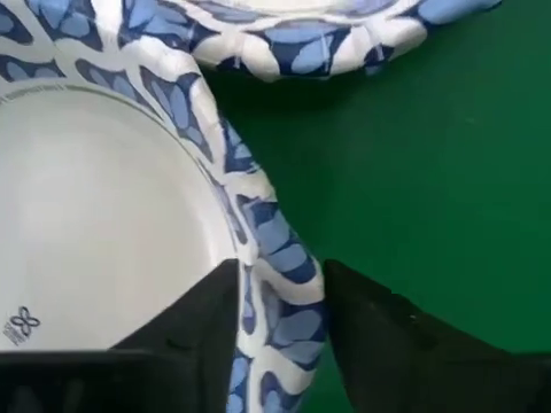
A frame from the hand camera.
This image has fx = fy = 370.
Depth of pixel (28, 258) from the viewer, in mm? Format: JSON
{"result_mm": 140}
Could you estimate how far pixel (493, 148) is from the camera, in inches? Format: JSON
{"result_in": 5.4}
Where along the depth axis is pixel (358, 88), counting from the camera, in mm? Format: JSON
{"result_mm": 135}
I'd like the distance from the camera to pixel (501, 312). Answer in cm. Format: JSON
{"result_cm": 14.4}
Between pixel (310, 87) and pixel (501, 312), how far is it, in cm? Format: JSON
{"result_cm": 11.0}
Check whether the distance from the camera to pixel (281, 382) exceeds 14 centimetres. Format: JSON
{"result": false}
